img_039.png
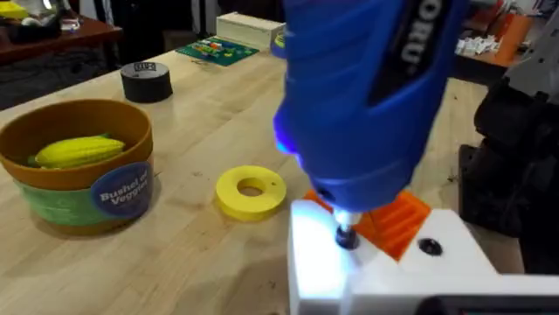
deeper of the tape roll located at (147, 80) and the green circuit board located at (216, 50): The green circuit board
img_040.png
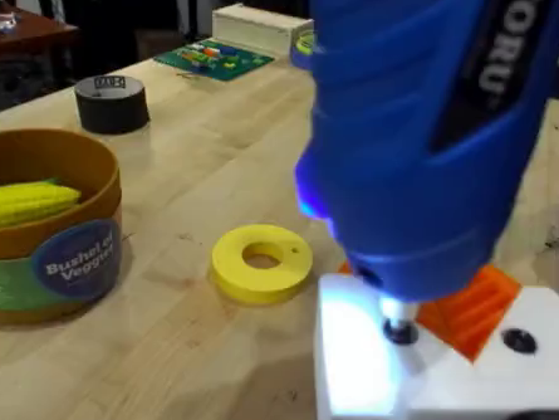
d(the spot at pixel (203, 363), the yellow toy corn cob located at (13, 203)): 19cm
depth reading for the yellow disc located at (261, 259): 42cm
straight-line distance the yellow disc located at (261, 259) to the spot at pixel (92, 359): 16cm
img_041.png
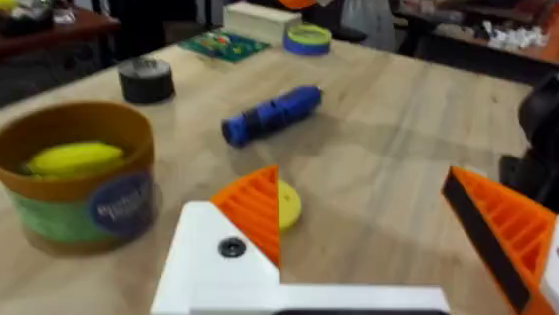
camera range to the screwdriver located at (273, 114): 54cm
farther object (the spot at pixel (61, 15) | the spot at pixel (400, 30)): The spot at pixel (400, 30)
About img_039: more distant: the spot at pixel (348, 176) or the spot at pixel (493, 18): The spot at pixel (493, 18)
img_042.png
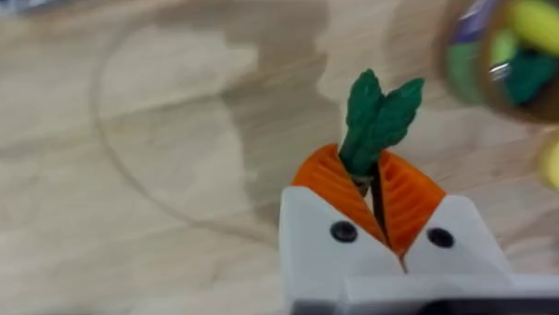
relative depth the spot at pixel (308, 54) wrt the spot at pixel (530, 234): -6cm
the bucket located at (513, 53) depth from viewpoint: 33cm
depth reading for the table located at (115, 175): 37cm
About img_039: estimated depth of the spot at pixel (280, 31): 93cm
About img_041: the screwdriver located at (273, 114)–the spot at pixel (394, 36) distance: 132cm
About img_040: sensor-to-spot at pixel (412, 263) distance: 12cm
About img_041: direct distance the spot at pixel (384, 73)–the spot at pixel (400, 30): 102cm
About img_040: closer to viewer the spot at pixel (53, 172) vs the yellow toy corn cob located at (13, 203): The yellow toy corn cob located at (13, 203)
